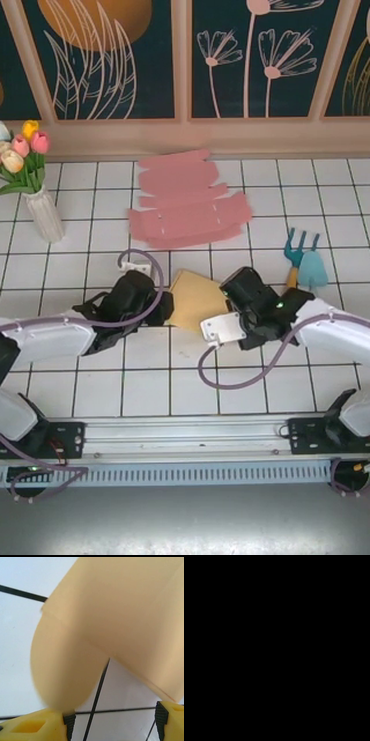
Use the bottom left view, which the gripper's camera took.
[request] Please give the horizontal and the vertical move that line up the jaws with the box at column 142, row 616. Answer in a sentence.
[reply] The gripper is lined up with the box at column 142, row 616 once it moves 2.7 cm to the right and 3.9 cm up.
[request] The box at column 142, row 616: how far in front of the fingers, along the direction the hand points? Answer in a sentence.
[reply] The axial distance from the jaws to the box at column 142, row 616 is 7.6 cm.
